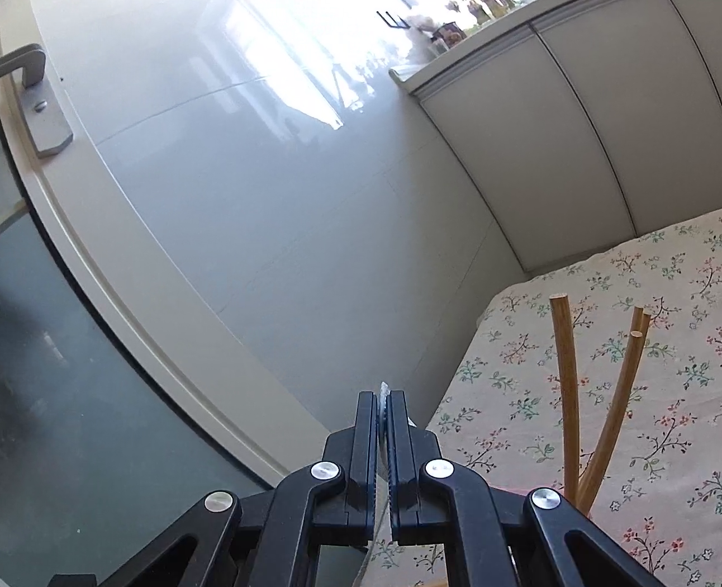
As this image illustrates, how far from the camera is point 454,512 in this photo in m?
0.059

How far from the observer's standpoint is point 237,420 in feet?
0.854

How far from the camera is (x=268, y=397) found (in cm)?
28.7

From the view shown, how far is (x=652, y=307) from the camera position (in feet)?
0.987

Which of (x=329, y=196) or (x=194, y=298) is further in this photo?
(x=329, y=196)

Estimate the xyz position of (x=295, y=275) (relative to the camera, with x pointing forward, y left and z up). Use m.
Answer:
(0.489, 0.095, 0.026)

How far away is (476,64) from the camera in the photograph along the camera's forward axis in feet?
2.329

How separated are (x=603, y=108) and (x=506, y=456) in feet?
2.714

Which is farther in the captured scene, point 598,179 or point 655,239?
point 598,179

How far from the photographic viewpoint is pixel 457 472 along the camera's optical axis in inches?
2.82

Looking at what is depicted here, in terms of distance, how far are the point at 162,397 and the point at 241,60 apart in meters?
0.595

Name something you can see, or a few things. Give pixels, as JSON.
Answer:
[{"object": "handle", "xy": [29, 99]}]

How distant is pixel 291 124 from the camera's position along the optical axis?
553mm

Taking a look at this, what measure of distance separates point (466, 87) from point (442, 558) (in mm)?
981

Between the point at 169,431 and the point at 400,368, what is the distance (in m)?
0.408

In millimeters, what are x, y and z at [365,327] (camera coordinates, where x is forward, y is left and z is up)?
(548, -7, -54)

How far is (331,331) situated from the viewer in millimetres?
503

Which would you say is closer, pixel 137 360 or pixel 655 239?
pixel 137 360
